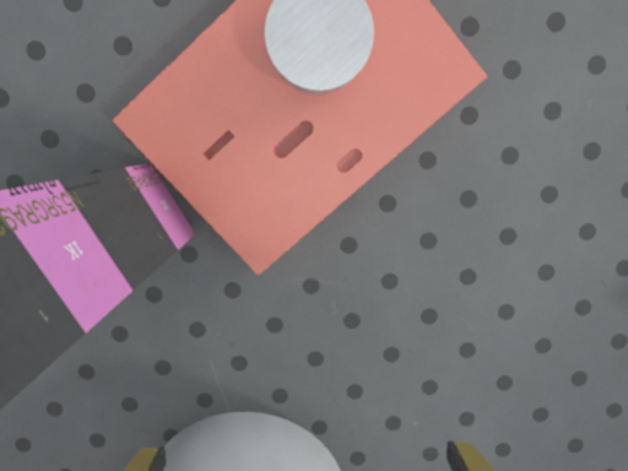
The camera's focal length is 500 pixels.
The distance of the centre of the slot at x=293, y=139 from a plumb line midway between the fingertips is 8.8 cm.
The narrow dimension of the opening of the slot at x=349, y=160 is 0.7 cm.
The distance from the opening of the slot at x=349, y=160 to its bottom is 0.6 cm.
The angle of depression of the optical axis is 78°.
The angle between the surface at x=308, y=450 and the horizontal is 81°.
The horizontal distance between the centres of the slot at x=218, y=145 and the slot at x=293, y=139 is 3.5 cm.
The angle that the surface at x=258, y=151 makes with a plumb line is 90°.
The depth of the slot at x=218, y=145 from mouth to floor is 0.8 cm.
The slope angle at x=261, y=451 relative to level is 85°.
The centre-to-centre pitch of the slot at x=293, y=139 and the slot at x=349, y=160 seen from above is 2.8 cm.
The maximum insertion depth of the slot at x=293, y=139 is 1.0 cm.
